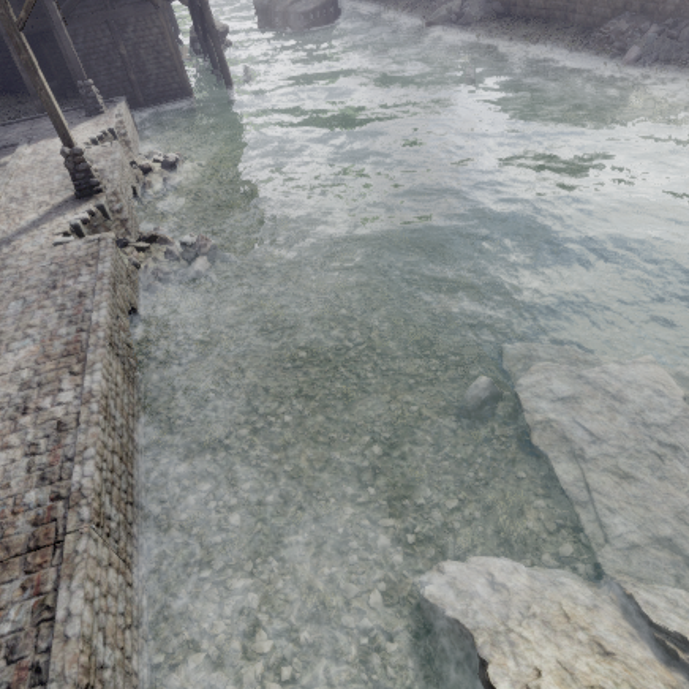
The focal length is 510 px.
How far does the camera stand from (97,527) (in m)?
6.24

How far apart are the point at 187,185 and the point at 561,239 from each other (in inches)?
534

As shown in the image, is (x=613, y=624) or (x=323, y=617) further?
(x=323, y=617)

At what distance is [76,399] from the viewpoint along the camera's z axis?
8151mm

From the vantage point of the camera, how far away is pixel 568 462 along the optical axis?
8092mm

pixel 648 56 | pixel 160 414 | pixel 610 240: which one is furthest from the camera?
pixel 648 56

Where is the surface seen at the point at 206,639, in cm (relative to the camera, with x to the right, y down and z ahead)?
(-186, 398, 654)

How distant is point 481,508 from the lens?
7821 mm

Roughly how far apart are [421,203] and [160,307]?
8.89 meters

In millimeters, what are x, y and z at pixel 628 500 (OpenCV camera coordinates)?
(4257, 2356, 7345)

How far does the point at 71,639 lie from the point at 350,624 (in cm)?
335

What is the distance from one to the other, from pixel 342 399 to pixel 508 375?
339 centimetres

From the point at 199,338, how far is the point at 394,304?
15.5 feet

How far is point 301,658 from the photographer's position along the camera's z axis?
6280 millimetres

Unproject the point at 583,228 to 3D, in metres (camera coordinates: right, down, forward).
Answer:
(6.71, -3.18, 14.34)

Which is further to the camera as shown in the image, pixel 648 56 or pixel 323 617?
pixel 648 56

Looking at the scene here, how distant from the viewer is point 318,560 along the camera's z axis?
735 cm

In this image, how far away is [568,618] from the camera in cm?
566

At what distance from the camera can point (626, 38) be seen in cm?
2376

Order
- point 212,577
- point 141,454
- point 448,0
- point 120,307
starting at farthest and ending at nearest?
1. point 448,0
2. point 120,307
3. point 141,454
4. point 212,577

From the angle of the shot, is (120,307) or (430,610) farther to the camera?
(120,307)

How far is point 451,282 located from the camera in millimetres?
13056

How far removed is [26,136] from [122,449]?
762 inches
